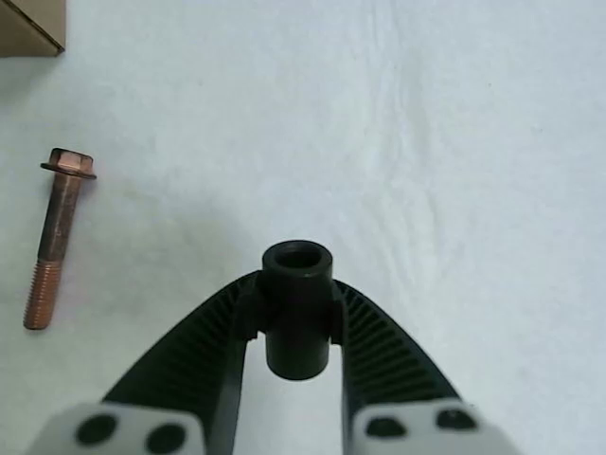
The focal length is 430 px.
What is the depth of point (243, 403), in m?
0.18
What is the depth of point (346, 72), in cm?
18.5
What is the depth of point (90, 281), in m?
0.18
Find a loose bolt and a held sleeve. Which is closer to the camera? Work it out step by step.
Loose bolt: at (57, 238), depth ≈ 17.6 cm
Held sleeve: at (298, 285), depth ≈ 11.8 cm
Compare the depths: 11.8 < 17.6
Closer to the camera: held sleeve
